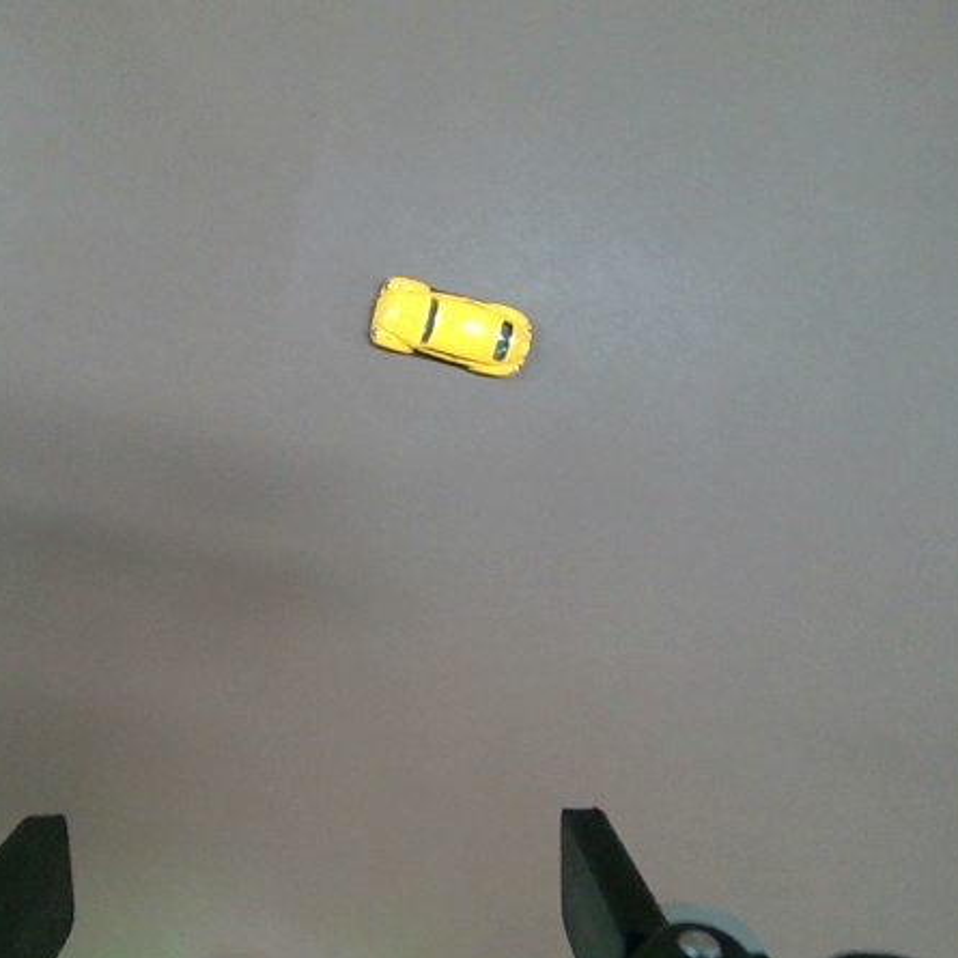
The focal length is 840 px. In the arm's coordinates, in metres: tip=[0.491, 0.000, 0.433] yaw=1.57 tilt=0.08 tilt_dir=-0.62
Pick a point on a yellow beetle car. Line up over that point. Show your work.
Yellow beetle car: pixel (476, 334)
Going straight down, the gripper lands at: (381, 491)
Gap right in the picture ≈ 0.063 m
Gap up in the picture ≈ 0.107 m
Picture right, in the arm's axes = (cos(yaw), sin(yaw)) = (cos(1.57), sin(1.57)) = (0.001, 1.000)
Picture up, in the arm's axes = (-sin(yaw), cos(yaw)) = (-1.000, 0.001)
Move = gap right × picture right + gap up × picture up = 0.063 × (0.001, 1.000) + 0.107 × (-1.000, 0.001) = (-0.107, 0.063) m
Goal = tip + move = (0.491, 0.000) + (-0.107, 0.063) = (0.384, 0.063) m
Distance to move = √((-0.107)² + 0.063²) = 0.124 m
Lined up already (within 0.02 m)? 0.124 ≥ 0.02, so no
